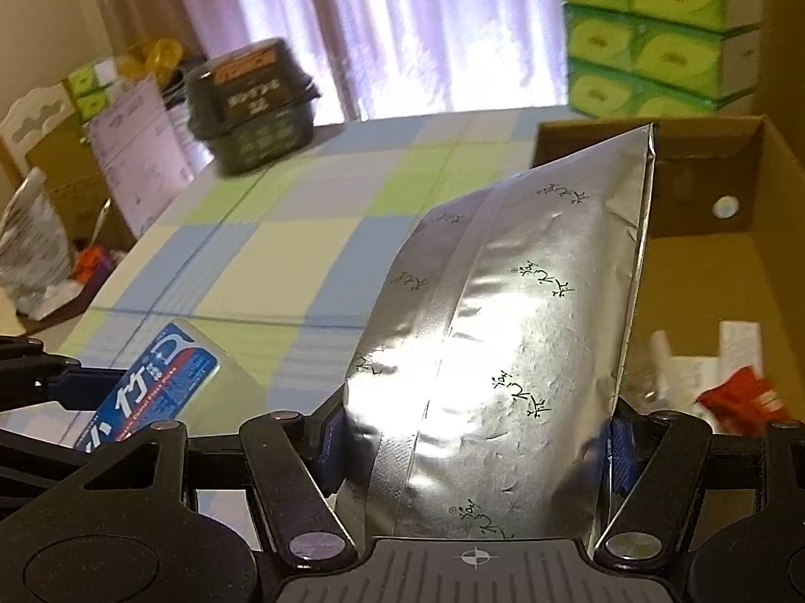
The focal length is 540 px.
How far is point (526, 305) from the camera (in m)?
0.119
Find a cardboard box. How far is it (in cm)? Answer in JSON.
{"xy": [779, 264], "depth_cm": 41.7}
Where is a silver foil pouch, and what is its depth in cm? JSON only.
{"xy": [490, 355], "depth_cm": 11.4}
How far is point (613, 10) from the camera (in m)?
0.617
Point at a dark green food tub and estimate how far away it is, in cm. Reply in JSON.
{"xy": [249, 101], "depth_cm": 72.0}
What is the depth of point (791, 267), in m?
0.389
